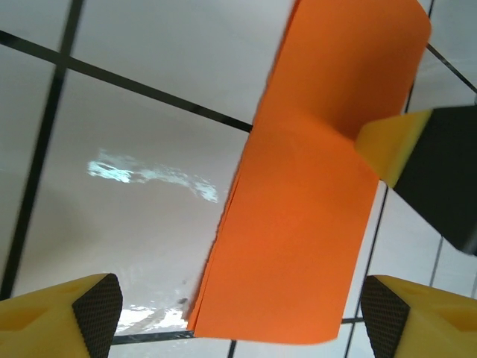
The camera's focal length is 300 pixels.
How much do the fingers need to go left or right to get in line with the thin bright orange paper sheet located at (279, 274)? Right 0.8 in
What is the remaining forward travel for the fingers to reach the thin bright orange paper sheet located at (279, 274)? 2.1 in
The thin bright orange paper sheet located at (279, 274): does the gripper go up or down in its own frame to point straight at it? Down
